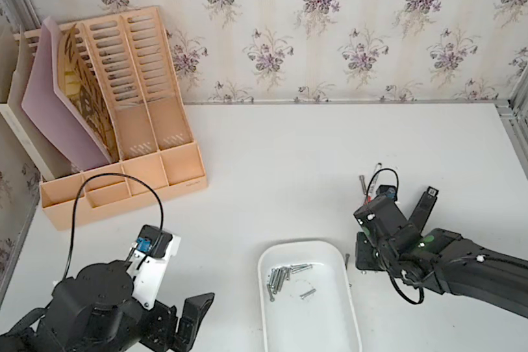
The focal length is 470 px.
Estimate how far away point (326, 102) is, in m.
1.273
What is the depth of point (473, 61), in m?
1.190
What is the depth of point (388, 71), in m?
1.205
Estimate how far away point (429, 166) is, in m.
1.110
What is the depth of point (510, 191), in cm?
106.2
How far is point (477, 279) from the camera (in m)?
0.569
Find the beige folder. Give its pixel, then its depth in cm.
(15, 52), 88.6 cm
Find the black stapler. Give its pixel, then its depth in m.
(421, 212), 0.997 m
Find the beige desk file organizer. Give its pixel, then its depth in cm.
(122, 69), 111.2 cm
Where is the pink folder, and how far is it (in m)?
(39, 96), 0.839 m
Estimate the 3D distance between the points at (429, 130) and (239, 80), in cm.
50.0
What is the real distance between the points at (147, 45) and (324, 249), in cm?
61.4
